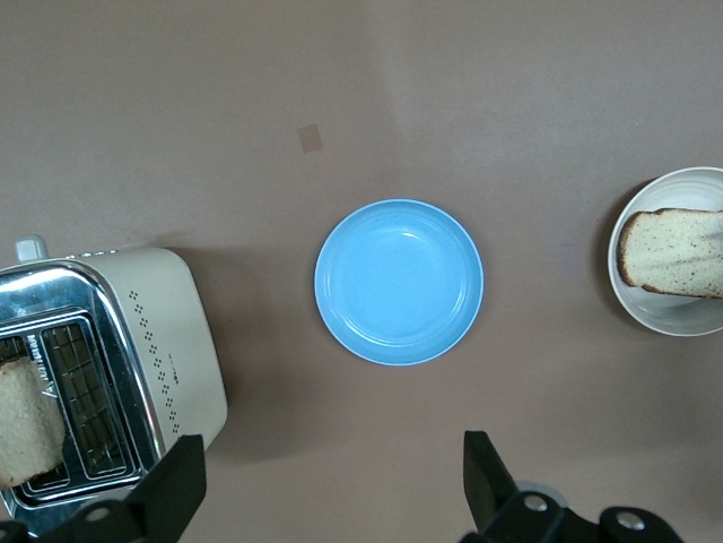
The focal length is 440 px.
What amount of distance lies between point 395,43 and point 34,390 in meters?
0.506

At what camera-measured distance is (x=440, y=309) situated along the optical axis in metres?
0.535

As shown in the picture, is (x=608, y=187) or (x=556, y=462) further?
(x=556, y=462)

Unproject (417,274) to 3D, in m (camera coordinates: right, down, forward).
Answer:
(0.063, -0.002, 0.530)

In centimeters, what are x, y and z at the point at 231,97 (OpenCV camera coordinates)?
(-15.9, -21.1, 51.5)

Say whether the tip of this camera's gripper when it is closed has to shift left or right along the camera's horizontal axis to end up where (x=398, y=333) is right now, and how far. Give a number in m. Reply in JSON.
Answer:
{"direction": "right", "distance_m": 0.051}

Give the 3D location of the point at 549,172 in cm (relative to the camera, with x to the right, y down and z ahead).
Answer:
(22.0, -12.4, 52.0)

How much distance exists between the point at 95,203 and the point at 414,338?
426 millimetres

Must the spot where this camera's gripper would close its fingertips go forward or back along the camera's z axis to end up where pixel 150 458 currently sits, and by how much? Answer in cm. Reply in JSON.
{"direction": "forward", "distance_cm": 22.1}

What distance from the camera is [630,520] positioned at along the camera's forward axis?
94 millimetres

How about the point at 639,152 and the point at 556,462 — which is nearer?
the point at 639,152

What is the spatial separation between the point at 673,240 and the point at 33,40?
788mm

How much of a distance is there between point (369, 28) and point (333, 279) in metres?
0.295

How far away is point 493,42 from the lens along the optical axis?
0.503 m

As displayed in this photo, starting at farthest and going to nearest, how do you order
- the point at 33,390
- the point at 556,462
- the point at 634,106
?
the point at 556,462, the point at 634,106, the point at 33,390

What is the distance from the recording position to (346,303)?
535mm

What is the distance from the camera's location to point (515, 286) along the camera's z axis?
21.20 inches

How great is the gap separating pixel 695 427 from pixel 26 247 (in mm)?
792

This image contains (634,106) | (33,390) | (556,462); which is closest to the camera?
(33,390)

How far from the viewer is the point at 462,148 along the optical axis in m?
0.518

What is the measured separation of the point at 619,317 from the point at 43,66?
76.0 cm

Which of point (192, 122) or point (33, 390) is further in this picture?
point (192, 122)

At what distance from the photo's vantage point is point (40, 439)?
376 millimetres

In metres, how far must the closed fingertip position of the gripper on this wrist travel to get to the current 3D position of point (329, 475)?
0.459

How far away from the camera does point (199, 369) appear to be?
482mm

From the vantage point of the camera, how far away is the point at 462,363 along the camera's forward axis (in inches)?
21.74

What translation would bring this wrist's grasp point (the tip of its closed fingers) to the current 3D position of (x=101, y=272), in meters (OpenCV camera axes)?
(-0.218, -0.066, 0.211)
